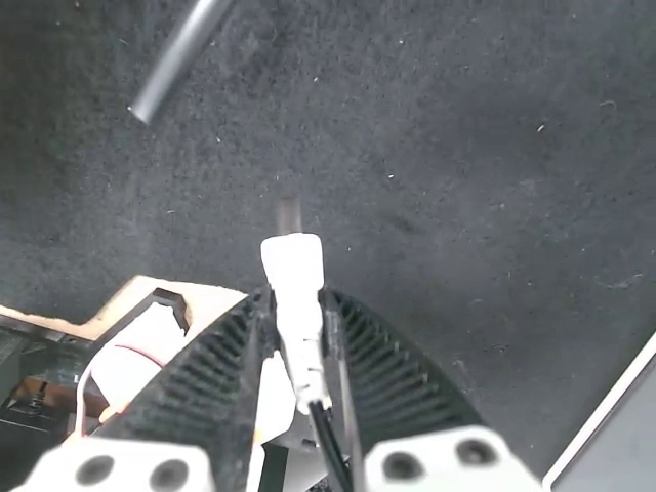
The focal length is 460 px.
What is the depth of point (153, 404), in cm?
8.9
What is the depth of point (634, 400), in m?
0.233
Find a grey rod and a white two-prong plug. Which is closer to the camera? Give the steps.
Grey rod: at (179, 56), depth ≈ 17.2 cm
White two-prong plug: at (292, 278), depth ≈ 12.5 cm
Compare the depths: 12.5 < 17.2
Closer to the camera: white two-prong plug
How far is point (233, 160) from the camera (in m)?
0.192
